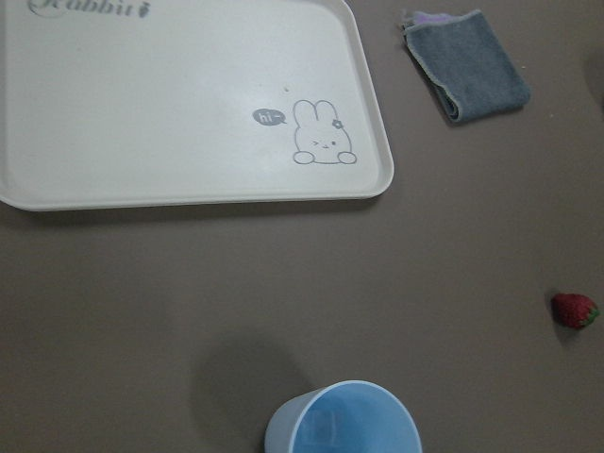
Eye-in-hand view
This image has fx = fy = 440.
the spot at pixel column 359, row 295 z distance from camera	13.7 inches.
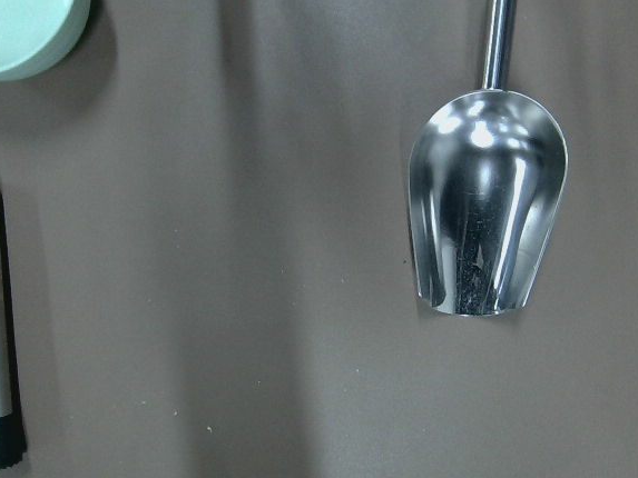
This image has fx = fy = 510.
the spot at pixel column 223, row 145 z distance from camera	14.6 inches.
